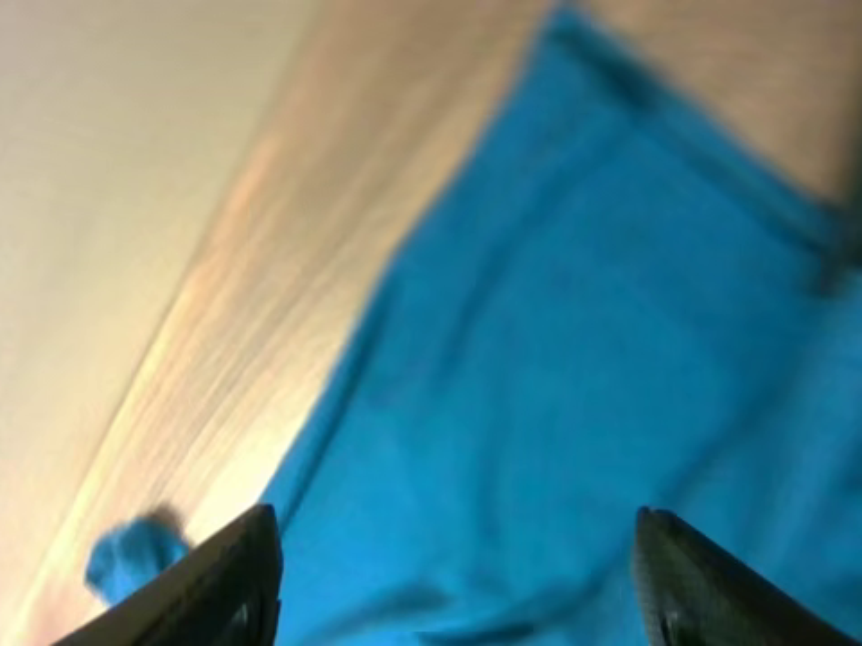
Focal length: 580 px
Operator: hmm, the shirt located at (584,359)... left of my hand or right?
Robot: right
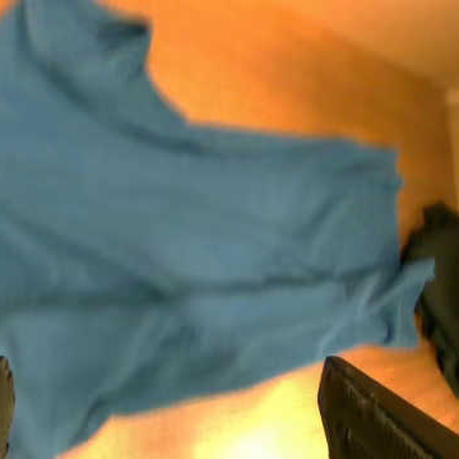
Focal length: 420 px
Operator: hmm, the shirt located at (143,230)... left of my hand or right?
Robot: left
